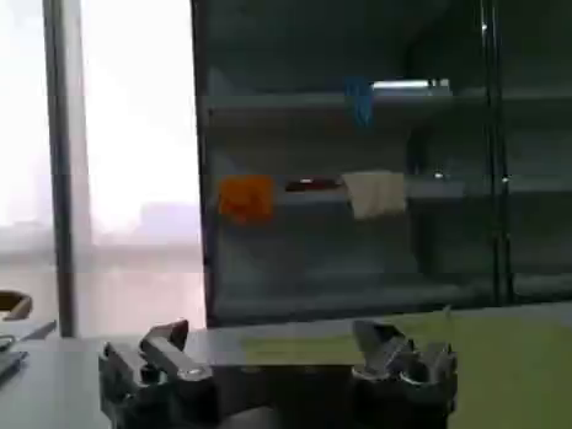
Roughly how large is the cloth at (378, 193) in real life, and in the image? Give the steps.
Real size ≈ 19.0 cm
Edges: (350, 196), (404, 191)
Size in pixels = √((404 − 350)² + (196 − 191)²) = 54 px
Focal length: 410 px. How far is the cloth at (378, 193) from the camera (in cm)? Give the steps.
Depth = focal length × real size ÷ size in pixels = 410 × 19.0 ÷ 54 = 144.3 cm
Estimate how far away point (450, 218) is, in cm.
161.8
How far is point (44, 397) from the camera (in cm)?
50.5
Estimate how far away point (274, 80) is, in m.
1.76
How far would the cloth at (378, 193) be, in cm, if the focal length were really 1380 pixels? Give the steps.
Depth = focal length × real size ÷ size in pixels = 1380 × 19.0 ÷ 54 = 485.6 cm
